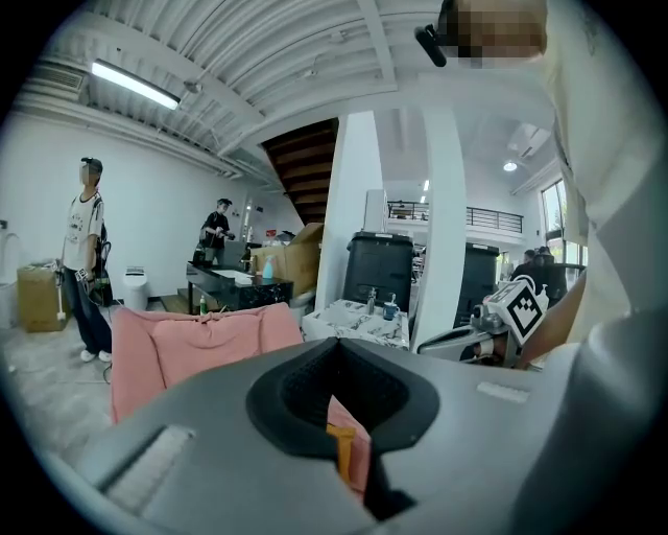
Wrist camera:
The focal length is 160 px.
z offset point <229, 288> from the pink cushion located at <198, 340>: 0.48 m
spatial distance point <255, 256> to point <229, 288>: 0.62 m
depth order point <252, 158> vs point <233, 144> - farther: point <252, 158>
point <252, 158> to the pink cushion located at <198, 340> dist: 3.18 m
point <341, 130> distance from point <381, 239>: 1.27 m
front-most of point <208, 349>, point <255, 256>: point <208, 349>
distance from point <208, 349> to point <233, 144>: 2.82 m
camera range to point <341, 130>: 1.38 m
